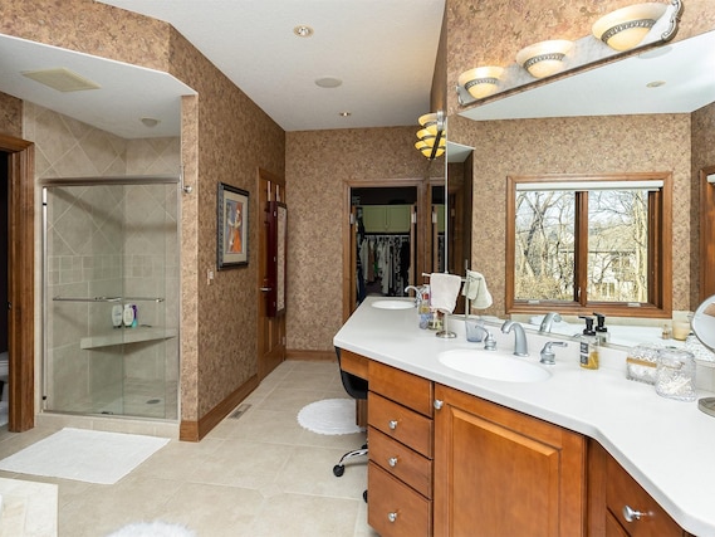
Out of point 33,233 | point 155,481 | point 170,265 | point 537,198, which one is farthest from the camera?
point 170,265

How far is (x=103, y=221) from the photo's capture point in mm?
3607

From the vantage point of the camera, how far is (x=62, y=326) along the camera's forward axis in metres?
3.20

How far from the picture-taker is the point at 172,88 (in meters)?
2.68

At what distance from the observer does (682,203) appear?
1426 millimetres

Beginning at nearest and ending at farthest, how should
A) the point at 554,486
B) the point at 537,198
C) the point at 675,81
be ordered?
the point at 554,486 < the point at 675,81 < the point at 537,198

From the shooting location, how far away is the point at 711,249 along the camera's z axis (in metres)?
1.32

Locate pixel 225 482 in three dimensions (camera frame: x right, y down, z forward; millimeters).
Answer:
(-753, 1221, 2291)

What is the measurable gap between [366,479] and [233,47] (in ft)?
9.59

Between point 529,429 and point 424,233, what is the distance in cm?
333

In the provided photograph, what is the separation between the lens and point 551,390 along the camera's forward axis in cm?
125

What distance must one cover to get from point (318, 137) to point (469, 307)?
3366mm

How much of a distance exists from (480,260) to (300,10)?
1771 mm

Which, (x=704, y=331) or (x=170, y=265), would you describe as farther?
(x=170, y=265)

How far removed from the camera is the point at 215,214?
308 centimetres

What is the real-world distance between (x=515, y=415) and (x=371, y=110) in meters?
3.53

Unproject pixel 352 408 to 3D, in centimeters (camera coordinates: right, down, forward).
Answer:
(-4, 116, 334)

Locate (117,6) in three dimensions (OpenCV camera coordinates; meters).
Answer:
(-1.38, -1.51, 2.31)

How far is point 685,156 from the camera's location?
142 centimetres

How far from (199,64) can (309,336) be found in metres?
3.06

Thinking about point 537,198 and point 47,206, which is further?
point 47,206

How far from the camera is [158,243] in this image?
3825 millimetres

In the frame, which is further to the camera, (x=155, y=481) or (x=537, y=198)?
(x=155, y=481)
